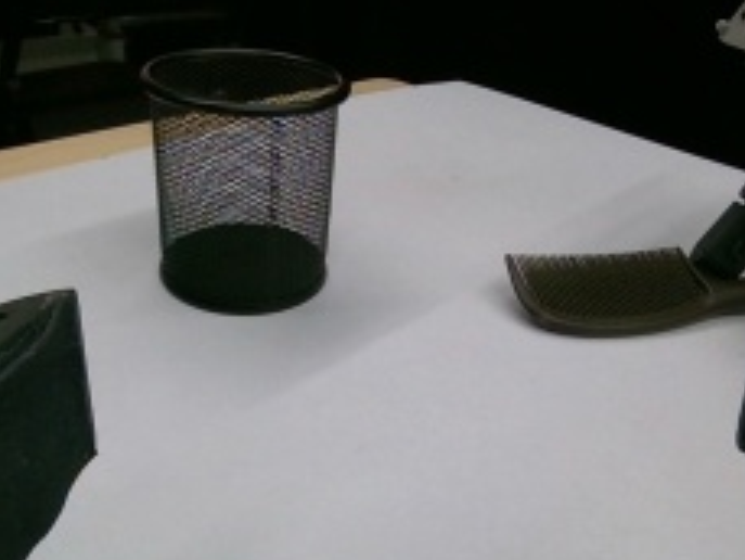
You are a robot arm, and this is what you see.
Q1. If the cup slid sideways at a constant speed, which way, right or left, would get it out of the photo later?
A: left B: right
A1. B

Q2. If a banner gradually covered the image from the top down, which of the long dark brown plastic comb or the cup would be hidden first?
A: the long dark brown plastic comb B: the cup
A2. B

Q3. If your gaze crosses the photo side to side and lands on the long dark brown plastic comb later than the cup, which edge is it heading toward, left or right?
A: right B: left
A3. A

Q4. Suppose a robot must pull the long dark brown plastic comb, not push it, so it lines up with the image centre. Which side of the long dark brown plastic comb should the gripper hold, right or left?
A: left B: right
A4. A

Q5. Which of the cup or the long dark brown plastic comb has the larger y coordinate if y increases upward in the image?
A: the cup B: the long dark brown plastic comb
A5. A

